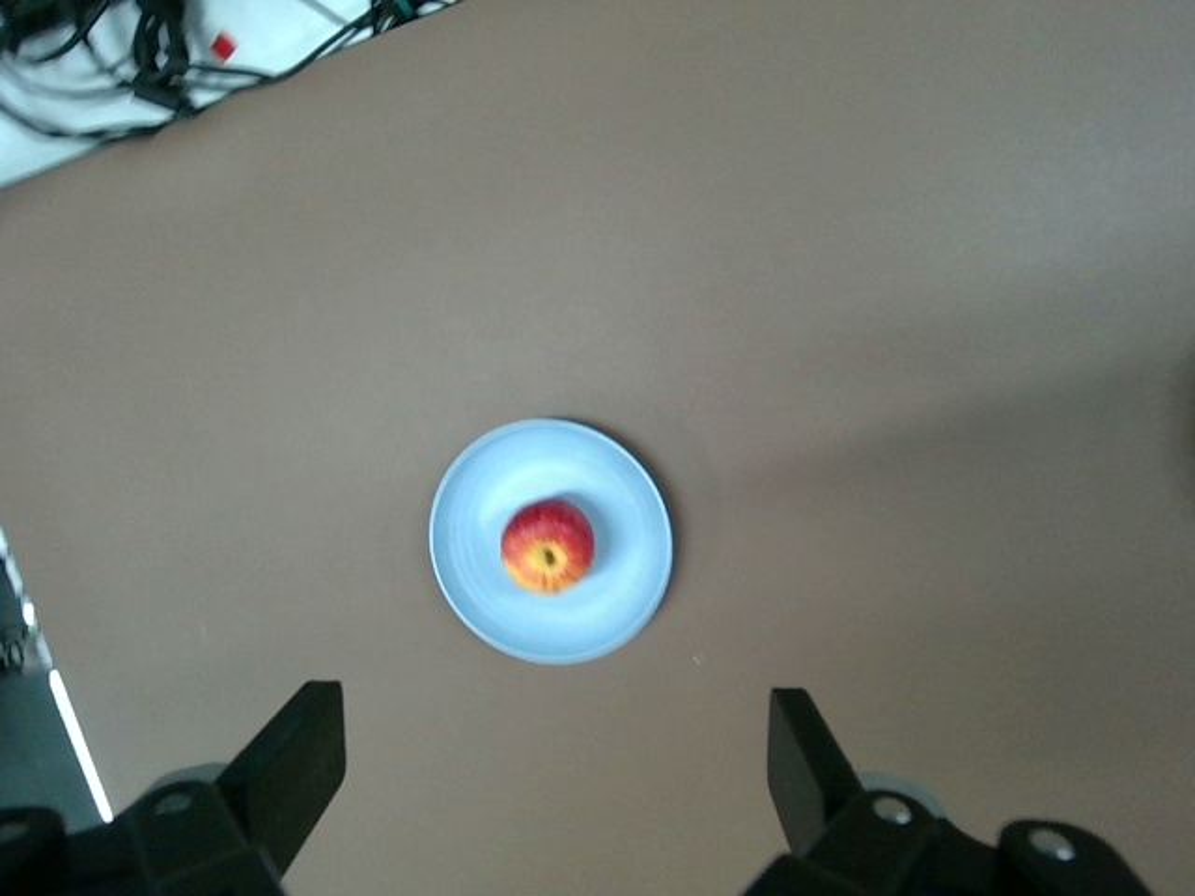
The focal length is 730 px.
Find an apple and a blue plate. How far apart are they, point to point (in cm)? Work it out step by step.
Apple: at (549, 532), depth ≈ 54.4 cm
Blue plate: at (529, 462), depth ≈ 59.8 cm
Difference across the image ≈ 5.7 cm
Depth difference = 59.8 - 54.4 = 5.4 cm
Distance = sqrt(difference across the image^2 + depth difference^2) = sqrt(5.7^2 + 5.4^2) = 7.9 cm
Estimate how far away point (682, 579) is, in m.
0.597
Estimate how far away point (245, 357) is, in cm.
63.0
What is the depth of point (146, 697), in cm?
69.1
